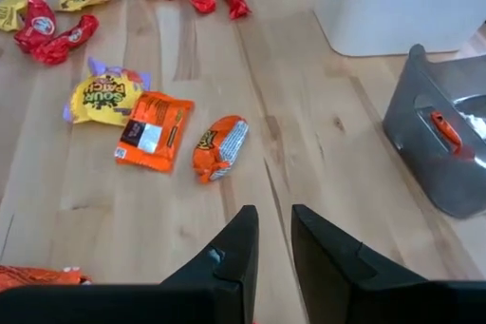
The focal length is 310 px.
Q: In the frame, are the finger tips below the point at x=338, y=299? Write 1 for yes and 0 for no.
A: 0
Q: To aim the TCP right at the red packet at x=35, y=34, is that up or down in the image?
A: up
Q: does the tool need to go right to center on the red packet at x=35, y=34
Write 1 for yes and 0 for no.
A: 0
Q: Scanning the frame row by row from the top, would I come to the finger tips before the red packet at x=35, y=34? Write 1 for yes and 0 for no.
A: 0
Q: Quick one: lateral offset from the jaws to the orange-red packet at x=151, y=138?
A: 10.0 cm left
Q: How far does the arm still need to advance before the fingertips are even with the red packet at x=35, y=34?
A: 27.9 cm
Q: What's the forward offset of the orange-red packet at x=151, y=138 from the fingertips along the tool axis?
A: 17.0 cm
